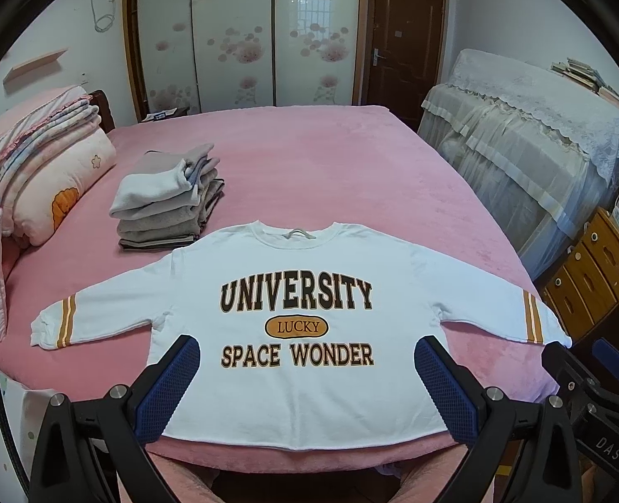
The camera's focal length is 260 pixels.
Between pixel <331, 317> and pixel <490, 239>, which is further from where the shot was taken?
pixel <490, 239>

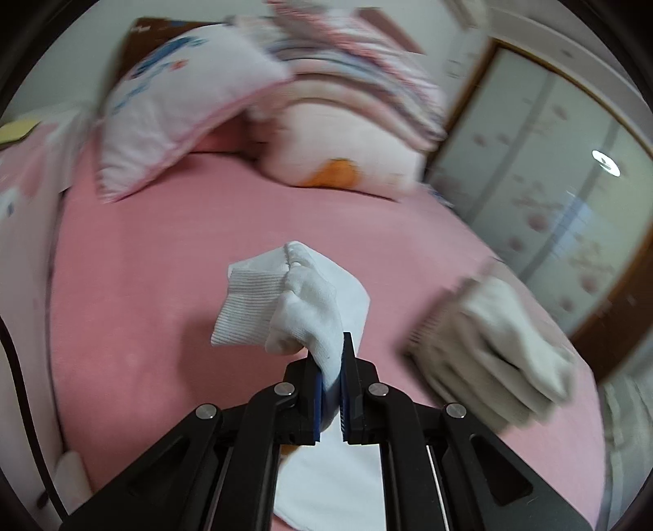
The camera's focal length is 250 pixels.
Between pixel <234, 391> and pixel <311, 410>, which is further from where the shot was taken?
pixel <234, 391>

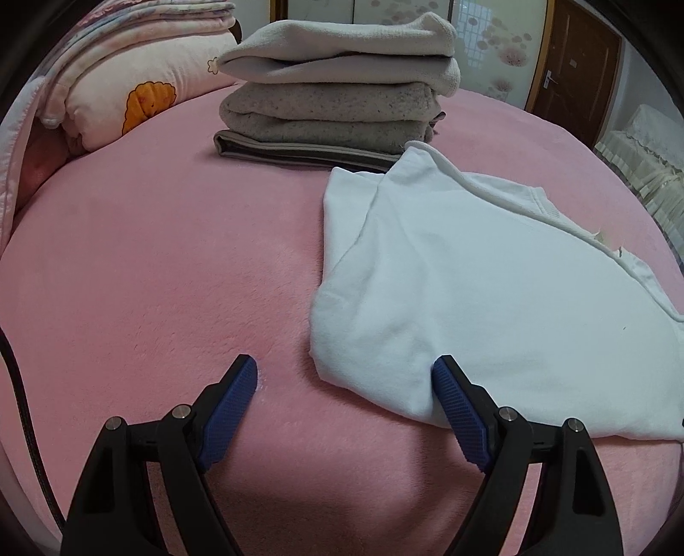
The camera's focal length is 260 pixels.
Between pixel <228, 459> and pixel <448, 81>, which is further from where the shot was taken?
pixel <448, 81>

